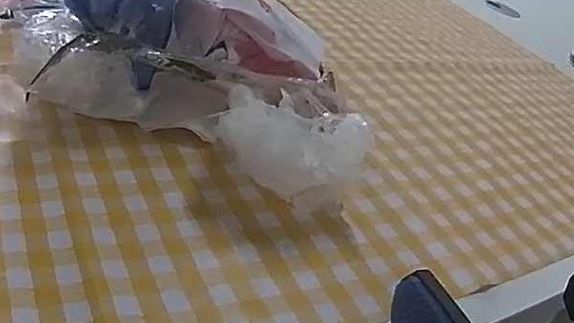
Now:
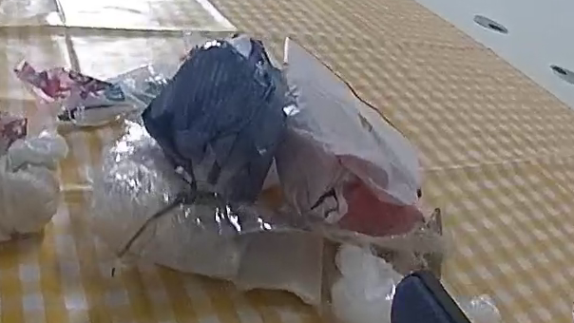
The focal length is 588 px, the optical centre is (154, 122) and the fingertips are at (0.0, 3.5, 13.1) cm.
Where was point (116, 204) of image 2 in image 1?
[33, 50]
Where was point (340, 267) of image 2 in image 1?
[229, 104]
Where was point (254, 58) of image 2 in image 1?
out of view
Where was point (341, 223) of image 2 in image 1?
[230, 69]
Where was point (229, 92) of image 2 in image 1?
out of view
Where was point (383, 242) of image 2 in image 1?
[270, 85]
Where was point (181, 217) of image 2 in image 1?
[93, 71]
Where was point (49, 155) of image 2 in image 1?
out of view
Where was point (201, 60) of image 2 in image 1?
out of view
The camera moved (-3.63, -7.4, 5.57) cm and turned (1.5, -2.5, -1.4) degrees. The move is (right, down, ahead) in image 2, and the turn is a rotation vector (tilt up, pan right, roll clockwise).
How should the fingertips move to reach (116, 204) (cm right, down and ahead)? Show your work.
Same point in image 1: (33, 50)
Lens distortion: small
Corrected for the turn = (33, 50) rotated by (-1.5, 2.5, 1.4) degrees = (61, 63)
Disparity in y = 63 − 204 = -141 px
Pixels from centre = 63 − 122 = -59 px
Depth = (focal length × move down − pixels from centre × move ahead) ÷ disparity = (588 × (-7.4) − (-59) × 5.57) ÷ (-141) = (-4351.2 − (-328.63)) ÷ (-141) = -4022.57 ÷ (-141) = 28.5 cm
Right of the camera = (x − centre x) × depth ÷ focal length = (116 − 154) × 28.5 ÷ 588 = -1.8 cm
Down from the camera = (y − centre y) × depth ÷ focal length = (204 − 122) × 28.5 ÷ 588 = 4.0 cm
Offset = (right, down, depth) − fingertips = (-1.8, 4.0, 28.5) − (0.0, 3.5, 13.1) = (-1.8, 0.5, 15.4) cm
Between the fingers? no
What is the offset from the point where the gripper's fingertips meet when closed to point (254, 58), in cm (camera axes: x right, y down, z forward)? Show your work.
Same point in image 1: out of view, so can't triangulate
Depth ≈ 32.1 cm
Right of the camera = (x − centre x) × depth ÷ focal length = (254 − 154) × 32.1 ÷ 588 = 5.5 cm
Down from the camera = (y − centre y) × depth ÷ focal length = (58 − 122) × 32.1 ÷ 588 = -3.5 cm
Offset = (right, down, depth) − fingertips = (5.5, -3.5, 32.1) − (0.0, 3.5, 13.1) = (5.5, -7.0, 19.0) cm
Between the fingers? no
